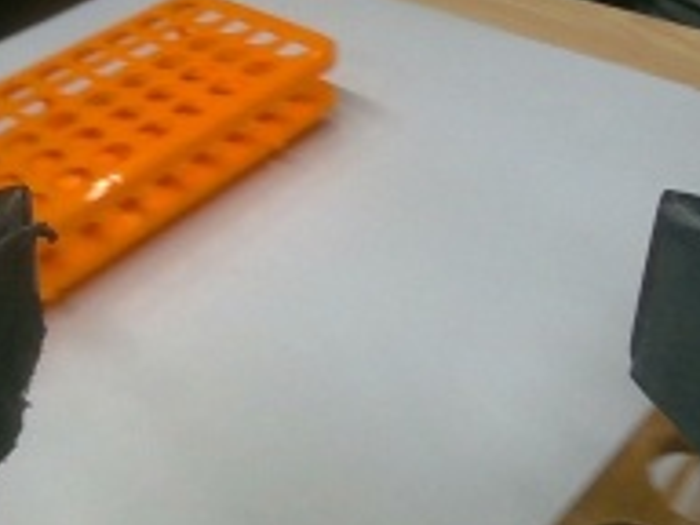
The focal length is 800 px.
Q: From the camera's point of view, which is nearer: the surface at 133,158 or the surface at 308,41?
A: The surface at 133,158
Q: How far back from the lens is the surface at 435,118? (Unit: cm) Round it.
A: 42 centimetres
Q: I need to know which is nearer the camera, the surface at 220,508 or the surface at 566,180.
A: The surface at 220,508
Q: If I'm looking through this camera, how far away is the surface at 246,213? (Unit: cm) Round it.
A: 38 centimetres
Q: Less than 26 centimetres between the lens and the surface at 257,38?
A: No
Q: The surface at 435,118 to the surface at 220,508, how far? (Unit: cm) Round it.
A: 24 centimetres
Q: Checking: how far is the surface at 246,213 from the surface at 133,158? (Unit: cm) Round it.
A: 7 centimetres
